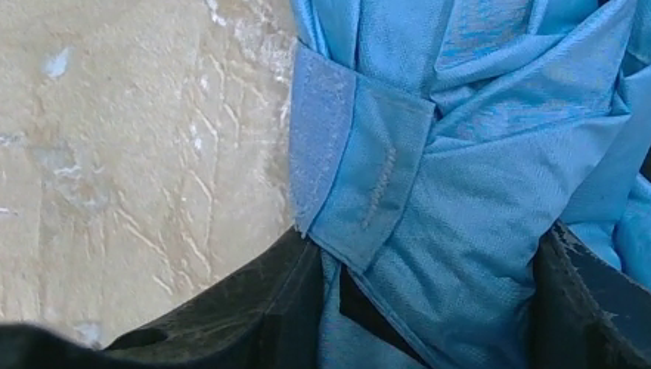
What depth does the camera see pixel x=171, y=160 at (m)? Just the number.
0.182
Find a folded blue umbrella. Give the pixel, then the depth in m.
x=470, y=56, 0.101 metres
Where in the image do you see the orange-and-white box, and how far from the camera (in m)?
Not in this picture
